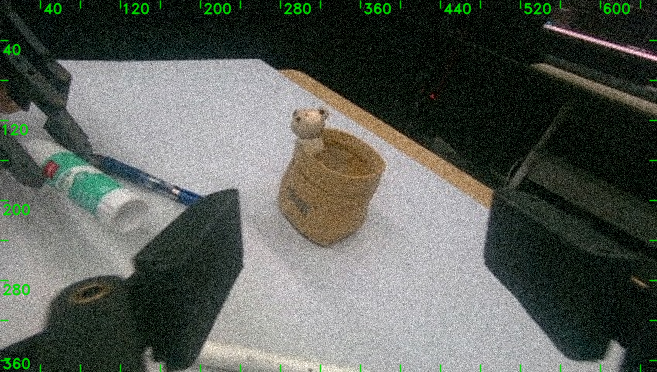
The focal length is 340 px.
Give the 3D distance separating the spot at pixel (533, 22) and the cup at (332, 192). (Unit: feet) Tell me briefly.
About 6.1 feet, straight-line.
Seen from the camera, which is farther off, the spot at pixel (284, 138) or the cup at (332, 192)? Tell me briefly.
The spot at pixel (284, 138).
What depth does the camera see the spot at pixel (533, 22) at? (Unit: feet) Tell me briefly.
5.3 feet.
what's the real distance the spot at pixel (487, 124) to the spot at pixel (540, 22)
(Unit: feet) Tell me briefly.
They're about 1.7 feet apart.
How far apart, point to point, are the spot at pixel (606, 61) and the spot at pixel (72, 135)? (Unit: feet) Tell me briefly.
Straight line: 5.8 feet.
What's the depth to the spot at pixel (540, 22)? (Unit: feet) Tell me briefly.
Approximately 5.2 feet.
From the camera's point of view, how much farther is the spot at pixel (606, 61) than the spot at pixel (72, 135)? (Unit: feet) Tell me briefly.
It's 3.6 feet deeper.
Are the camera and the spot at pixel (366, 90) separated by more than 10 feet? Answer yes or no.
No
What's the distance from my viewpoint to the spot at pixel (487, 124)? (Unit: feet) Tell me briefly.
The depth is 5.7 feet.
